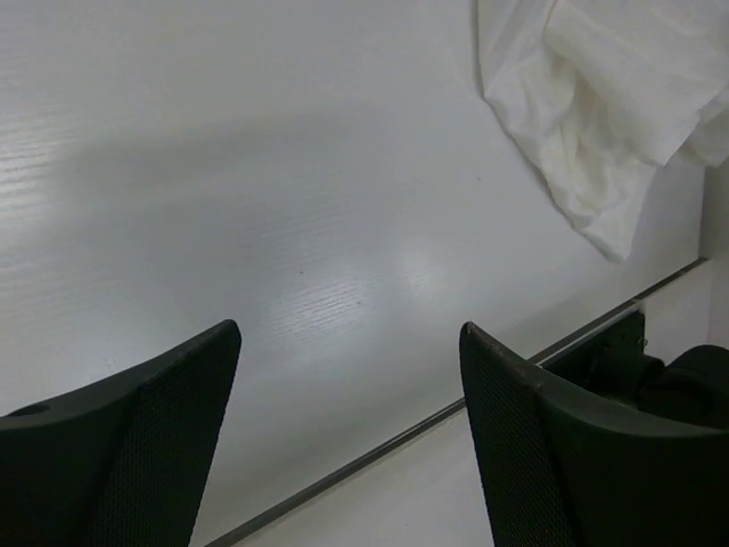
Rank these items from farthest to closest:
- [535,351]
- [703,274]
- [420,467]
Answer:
[703,274] → [535,351] → [420,467]

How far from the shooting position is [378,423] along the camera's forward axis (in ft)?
1.194

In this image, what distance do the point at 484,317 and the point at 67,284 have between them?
32.0 centimetres

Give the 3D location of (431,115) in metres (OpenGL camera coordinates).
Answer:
(0.050, 0.121, -0.333)

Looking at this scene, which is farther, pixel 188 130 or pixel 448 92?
pixel 448 92

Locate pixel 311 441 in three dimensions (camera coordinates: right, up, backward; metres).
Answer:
(-0.039, -0.122, -0.332)

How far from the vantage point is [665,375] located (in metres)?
0.426

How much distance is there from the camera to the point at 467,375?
0.135 m

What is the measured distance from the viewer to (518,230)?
41.1 cm

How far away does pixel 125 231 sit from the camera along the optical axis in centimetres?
23.9

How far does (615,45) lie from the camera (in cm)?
35.1

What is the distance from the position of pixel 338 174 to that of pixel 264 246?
70 millimetres

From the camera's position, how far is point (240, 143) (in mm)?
263

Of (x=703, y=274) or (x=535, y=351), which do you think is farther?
(x=703, y=274)

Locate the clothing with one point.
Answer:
(604, 114)

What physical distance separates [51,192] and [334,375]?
208 millimetres

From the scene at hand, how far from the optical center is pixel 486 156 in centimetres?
37.2

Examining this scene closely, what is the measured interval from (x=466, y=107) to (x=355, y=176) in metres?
0.115
